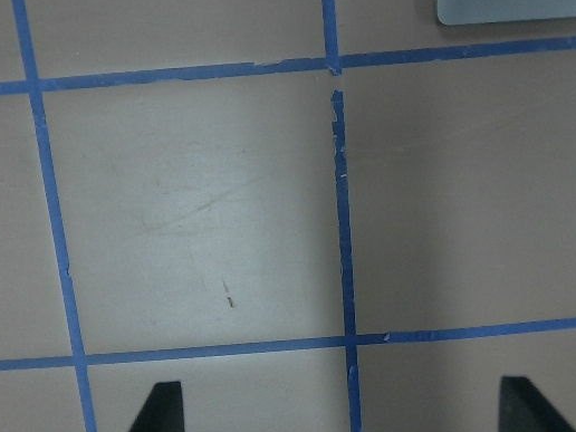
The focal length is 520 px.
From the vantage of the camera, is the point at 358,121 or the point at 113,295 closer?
the point at 358,121

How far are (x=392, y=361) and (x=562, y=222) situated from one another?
0.626ft

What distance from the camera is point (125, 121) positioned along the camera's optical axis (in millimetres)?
426

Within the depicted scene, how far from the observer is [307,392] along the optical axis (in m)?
0.480

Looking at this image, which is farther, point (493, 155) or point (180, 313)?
point (180, 313)

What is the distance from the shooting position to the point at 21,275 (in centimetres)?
46.0

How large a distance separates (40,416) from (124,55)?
342 mm

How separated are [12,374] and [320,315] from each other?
288 millimetres

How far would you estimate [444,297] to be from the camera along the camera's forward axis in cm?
45.5

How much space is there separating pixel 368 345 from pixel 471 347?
0.304ft

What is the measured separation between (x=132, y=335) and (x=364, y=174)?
0.826ft

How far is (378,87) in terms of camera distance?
1.358 ft

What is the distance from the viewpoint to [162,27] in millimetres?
407

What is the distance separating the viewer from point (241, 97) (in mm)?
419

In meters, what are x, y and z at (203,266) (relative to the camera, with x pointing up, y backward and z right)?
(-0.044, -0.454, -0.073)

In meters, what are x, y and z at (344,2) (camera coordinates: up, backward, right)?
(0.167, -0.399, 0.044)

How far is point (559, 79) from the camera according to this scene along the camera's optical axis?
0.407 metres

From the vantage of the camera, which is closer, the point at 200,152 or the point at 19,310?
the point at 200,152

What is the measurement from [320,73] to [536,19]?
6.76 inches

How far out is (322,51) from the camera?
0.409 meters

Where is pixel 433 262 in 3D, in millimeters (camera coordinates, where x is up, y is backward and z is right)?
(-41, -448, 127)
